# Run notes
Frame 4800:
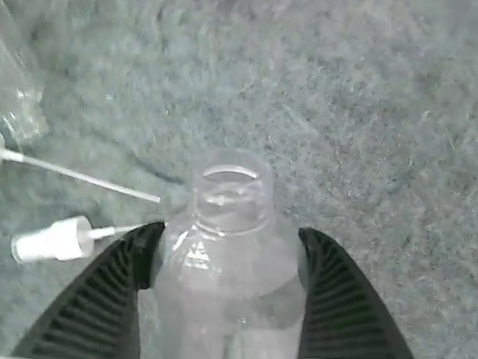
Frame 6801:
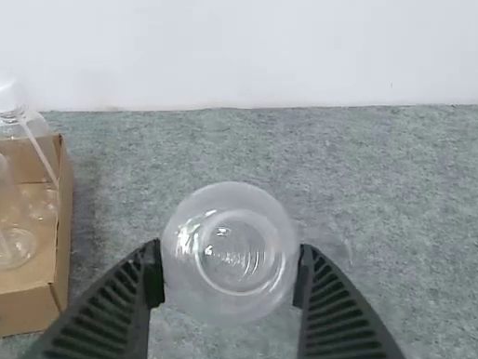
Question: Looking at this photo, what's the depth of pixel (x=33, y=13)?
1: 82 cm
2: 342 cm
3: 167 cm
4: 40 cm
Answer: 4: 40 cm

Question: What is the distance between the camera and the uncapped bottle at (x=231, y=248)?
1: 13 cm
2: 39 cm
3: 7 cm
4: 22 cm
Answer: 1: 13 cm

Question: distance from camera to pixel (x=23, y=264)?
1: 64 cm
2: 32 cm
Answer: 2: 32 cm

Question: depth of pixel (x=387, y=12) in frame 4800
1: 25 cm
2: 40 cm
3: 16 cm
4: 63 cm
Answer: 1: 25 cm

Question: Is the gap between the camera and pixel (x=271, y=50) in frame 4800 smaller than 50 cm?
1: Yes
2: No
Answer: 1: Yes

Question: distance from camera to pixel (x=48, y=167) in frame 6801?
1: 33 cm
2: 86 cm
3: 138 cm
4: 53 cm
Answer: 1: 33 cm

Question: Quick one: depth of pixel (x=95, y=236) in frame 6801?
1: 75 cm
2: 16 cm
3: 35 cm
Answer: 3: 35 cm

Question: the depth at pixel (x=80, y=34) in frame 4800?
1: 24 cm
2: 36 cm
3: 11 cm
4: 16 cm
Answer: 1: 24 cm

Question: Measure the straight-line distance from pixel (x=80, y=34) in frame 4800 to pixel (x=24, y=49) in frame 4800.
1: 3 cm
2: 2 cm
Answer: 1: 3 cm

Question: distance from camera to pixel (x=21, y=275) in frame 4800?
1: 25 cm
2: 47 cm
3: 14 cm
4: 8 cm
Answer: 1: 25 cm

